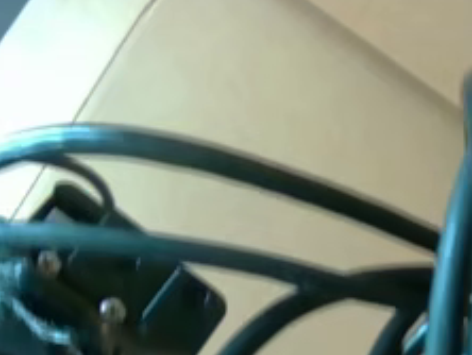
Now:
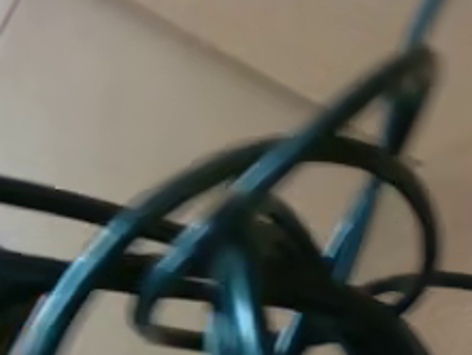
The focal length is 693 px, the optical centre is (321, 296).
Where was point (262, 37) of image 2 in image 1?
[403, 27]
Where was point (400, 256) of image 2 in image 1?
out of view
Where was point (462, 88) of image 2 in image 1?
out of view
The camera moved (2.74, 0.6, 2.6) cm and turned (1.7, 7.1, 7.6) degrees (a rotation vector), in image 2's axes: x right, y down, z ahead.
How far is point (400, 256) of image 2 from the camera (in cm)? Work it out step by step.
In image 1: out of view, so can't triangulate
Depth ≈ 105.4 cm
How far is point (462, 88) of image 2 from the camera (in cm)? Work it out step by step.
In image 1: out of view, so can't triangulate
Depth ≈ 88.5 cm
